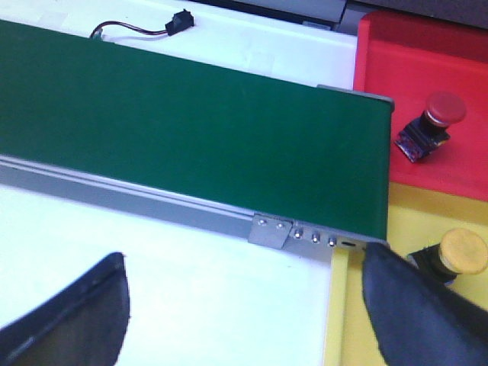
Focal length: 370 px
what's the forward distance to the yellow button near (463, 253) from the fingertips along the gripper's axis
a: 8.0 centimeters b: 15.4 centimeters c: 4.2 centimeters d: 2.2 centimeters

b

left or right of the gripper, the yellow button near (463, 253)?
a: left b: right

b

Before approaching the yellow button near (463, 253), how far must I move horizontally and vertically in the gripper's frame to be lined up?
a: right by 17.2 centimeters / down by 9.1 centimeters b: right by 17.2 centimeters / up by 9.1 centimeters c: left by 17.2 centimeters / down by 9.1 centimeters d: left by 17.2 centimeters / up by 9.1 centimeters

a

